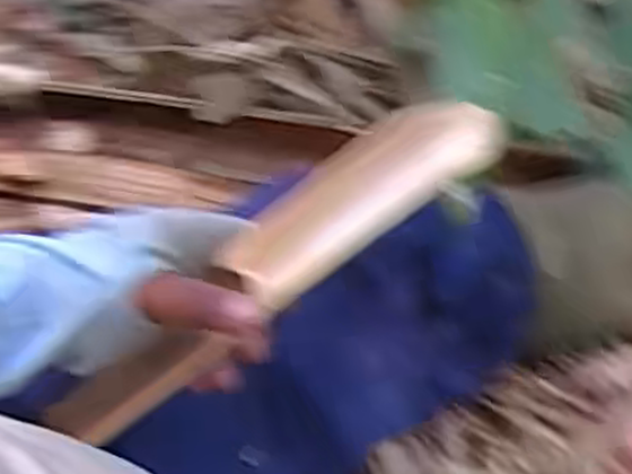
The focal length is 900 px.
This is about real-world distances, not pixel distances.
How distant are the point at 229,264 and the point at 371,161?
0.300 ft

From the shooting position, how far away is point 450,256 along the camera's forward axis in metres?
0.68

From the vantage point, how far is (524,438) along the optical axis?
753mm

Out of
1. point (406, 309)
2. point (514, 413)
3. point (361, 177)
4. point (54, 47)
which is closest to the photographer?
point (361, 177)

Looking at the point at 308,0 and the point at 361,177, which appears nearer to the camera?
the point at 361,177

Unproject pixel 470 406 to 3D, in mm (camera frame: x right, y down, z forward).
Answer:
(131, 144, 763)

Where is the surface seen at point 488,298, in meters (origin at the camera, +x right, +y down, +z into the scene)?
(0.135, 0.048, 0.707)

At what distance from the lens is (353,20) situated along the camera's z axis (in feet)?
3.05

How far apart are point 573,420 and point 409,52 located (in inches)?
15.76

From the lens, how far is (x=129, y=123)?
0.82 meters

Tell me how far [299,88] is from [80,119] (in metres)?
0.20

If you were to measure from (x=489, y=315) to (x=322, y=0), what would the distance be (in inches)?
15.67

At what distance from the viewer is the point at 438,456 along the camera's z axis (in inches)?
29.41

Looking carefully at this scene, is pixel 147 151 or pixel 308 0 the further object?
pixel 308 0

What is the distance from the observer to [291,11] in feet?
3.03

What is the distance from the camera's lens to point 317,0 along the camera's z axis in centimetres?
92.8

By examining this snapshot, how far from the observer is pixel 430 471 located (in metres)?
0.74

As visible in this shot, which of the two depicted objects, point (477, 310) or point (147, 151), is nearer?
point (477, 310)

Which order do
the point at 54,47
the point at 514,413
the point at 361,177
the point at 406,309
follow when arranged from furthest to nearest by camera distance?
the point at 54,47, the point at 514,413, the point at 406,309, the point at 361,177

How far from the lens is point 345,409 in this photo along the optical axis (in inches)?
25.38

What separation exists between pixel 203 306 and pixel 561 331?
0.40 meters

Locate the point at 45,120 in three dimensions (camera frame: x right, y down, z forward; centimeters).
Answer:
(-24.4, -10.5, 81.8)
